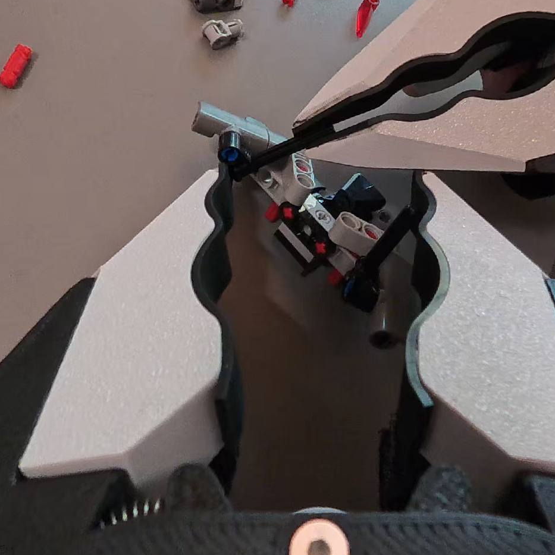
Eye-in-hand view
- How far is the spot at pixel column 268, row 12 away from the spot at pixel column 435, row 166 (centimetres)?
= 11.8
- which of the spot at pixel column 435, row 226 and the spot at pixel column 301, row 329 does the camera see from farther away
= spot at pixel column 301, row 329
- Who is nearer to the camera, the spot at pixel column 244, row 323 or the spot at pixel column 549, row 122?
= spot at pixel column 549, row 122
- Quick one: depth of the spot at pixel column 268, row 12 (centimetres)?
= 20.0
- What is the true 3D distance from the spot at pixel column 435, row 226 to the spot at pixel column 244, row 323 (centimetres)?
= 7.7
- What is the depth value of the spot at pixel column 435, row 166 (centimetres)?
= 13.3
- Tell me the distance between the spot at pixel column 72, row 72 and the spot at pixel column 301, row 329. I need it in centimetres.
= 11.7
